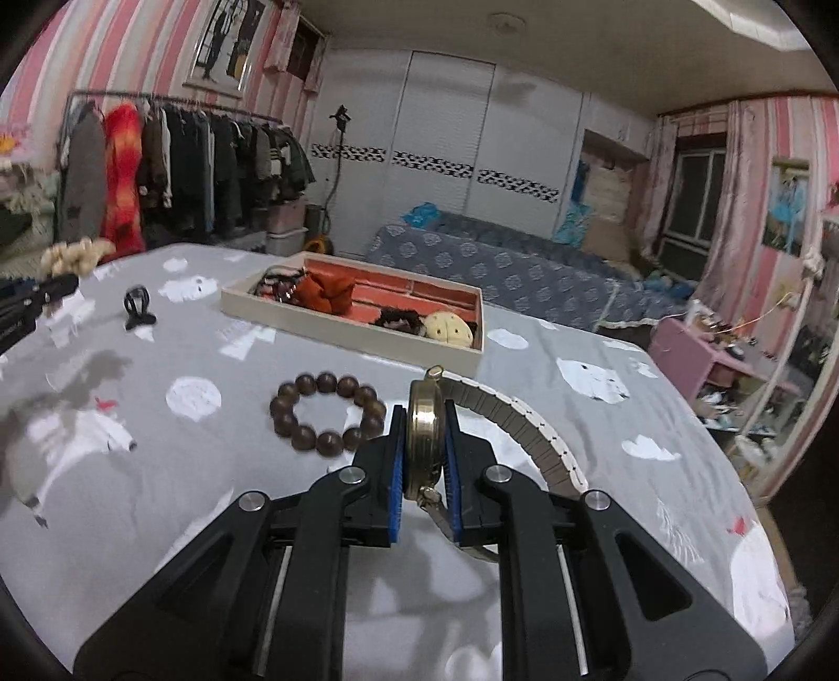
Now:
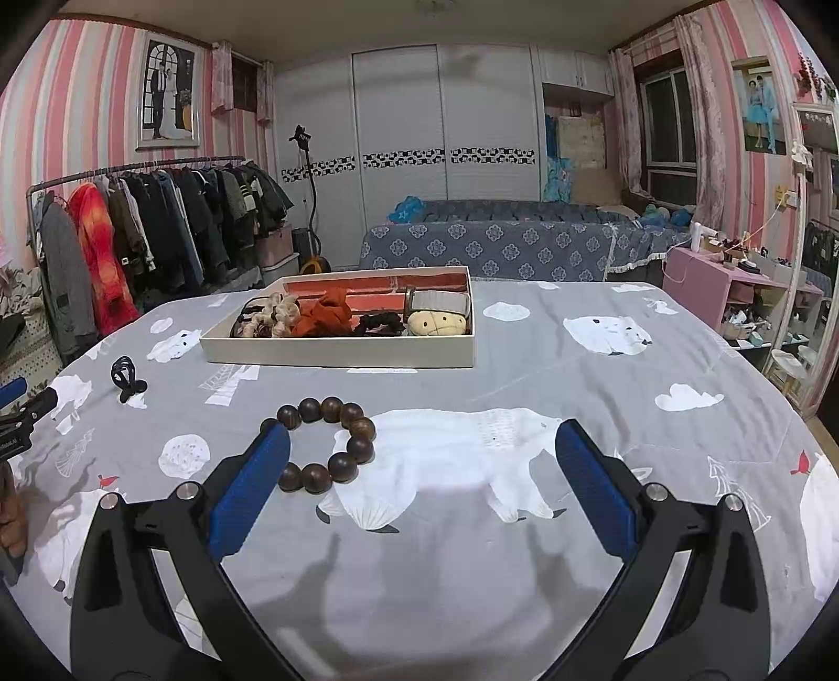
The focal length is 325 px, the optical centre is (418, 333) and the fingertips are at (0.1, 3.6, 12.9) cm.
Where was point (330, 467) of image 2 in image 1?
[344, 436]
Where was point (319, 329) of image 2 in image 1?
[338, 311]
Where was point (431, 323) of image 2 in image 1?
[444, 332]
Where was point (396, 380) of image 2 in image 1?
[405, 374]
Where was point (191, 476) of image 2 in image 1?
[201, 419]
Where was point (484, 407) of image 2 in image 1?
[480, 416]
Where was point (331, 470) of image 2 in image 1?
[344, 439]
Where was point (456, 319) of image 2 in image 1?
[465, 334]
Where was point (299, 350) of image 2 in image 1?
[318, 325]
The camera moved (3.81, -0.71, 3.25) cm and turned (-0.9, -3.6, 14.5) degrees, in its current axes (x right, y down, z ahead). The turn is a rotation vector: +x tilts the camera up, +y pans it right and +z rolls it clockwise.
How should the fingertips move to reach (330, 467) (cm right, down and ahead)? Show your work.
Match in image 1: (344, 436)
Lens distortion: too large to triangulate
Depth by eye ≈ 19.2 cm
Right of the camera ≈ -5.7 cm
Down from the camera ≈ 8.6 cm
Offset = (right, down, depth) − fingertips = (-5.7, 8.6, 19.2) − (0.1, 3.6, 12.9) = (-5.8, 5.0, 6.3) cm
If I closed now, would that point be between the fingertips? no
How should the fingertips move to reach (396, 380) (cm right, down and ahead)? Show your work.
Match in image 1: (405, 374)
Lens distortion: small
Without the rotation = (405, 374) rotated by (0.9, 3.6, -14.5) degrees = (435, 368)
Shift in x = 435 − 396 = 39 px
Pixels from centre = 435 − 418 = 17 px
Depth = (focal length × move right − pixels from centre × move ahead) / shift = (325 × 3.81 − 17 × 3.25) / 39 = (1238.25 − 55.25) / 39 = 1183 / 39 = 30.3 cm
Right of the camera = (x − centre x) × depth / focal length = (396 − 418) × 30.3 / 325 = -2.1 cm
Down from the camera = (y − centre y) × depth / focal length = (380 − 333) × 30.3 / 325 = 4.4 cm
Offset = (right, down, depth) − fingertips = (-2.1, 4.4, 30.3) − (0.1, 3.6, 12.9) = (-2.2, 0.8, 17.4) cm
If I closed now, would that point be between the fingertips? no
